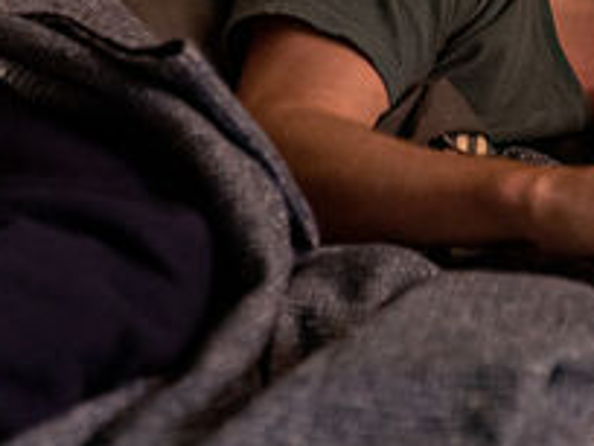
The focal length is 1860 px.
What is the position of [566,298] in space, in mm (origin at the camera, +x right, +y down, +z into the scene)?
(167, 47, 1150)

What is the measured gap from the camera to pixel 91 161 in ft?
4.04

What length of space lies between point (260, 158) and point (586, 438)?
0.32m

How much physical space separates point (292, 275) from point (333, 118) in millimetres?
221

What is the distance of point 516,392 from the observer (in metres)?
1.04

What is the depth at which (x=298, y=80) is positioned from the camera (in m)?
1.51

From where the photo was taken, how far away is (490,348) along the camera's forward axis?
3.51ft

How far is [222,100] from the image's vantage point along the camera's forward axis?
1.23 metres

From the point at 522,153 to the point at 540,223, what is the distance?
13.4 inches

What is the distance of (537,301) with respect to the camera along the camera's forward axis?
1143 mm

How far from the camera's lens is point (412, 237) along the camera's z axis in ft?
4.63

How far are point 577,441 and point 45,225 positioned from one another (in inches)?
13.6

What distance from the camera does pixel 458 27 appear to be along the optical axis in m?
1.69

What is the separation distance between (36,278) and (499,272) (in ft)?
1.15

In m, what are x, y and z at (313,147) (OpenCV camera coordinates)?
(0.01, -0.06, 1.43)

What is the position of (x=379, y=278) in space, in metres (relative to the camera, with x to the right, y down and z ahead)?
(0.05, 0.04, 1.23)

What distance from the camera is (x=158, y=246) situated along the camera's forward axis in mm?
1164

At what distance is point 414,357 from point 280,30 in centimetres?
55
